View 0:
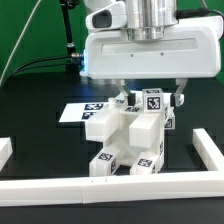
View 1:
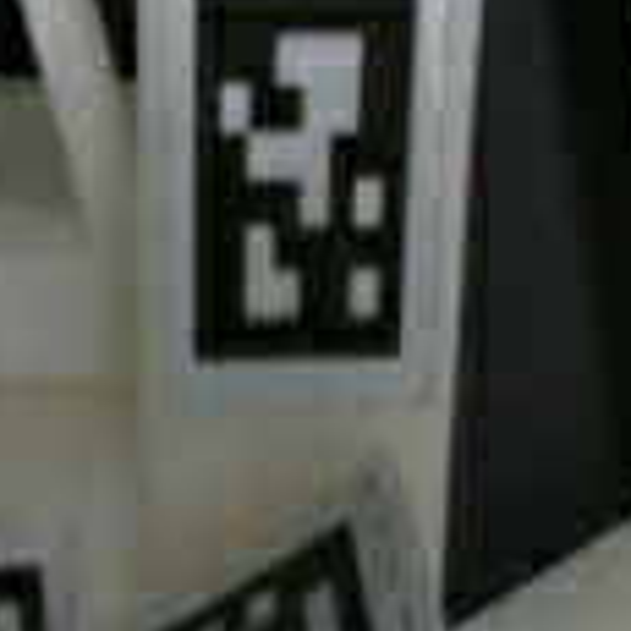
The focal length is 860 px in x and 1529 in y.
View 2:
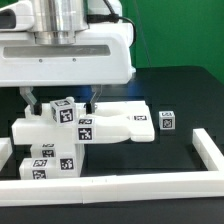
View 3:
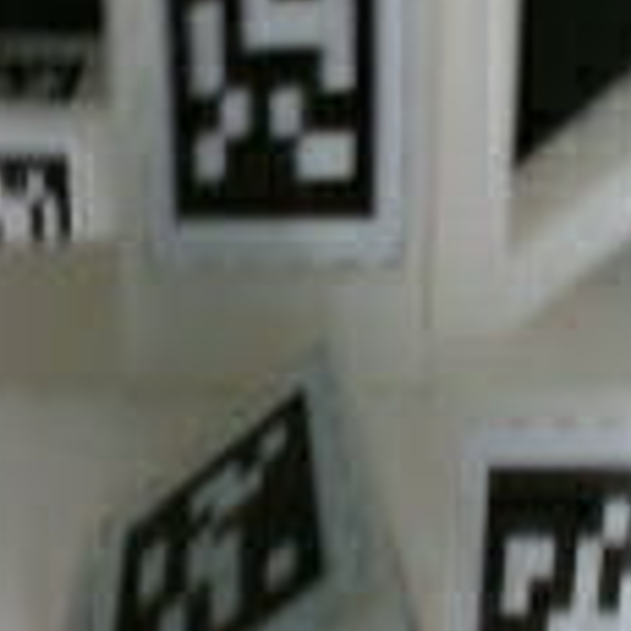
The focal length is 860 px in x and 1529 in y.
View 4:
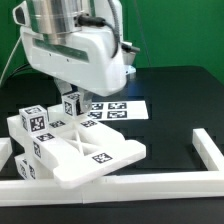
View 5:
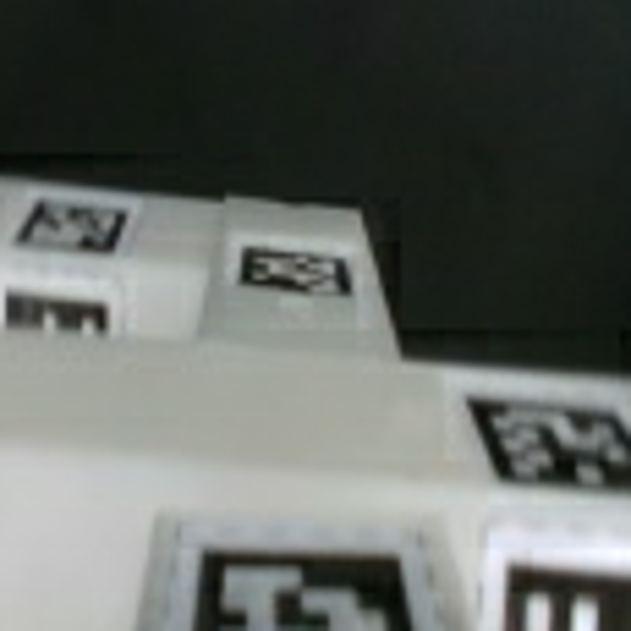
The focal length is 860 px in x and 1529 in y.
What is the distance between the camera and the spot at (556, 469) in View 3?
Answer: Around 4.0 inches
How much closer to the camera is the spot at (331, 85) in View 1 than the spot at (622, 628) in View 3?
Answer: 1.0 inches
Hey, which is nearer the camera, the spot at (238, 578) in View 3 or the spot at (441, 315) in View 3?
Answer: The spot at (238, 578) in View 3
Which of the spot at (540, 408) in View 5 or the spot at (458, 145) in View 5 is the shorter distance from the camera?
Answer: The spot at (540, 408) in View 5
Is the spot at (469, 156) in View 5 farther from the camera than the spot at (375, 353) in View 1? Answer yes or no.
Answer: Yes
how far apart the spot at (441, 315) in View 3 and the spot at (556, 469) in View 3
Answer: Around 0.6 inches
